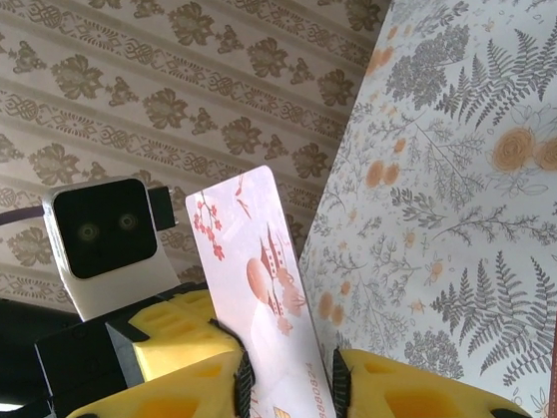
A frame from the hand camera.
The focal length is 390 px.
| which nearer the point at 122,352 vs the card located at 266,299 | The card located at 266,299. |
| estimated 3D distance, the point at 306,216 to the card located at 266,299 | 656 mm. |
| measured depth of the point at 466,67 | 427 mm. |
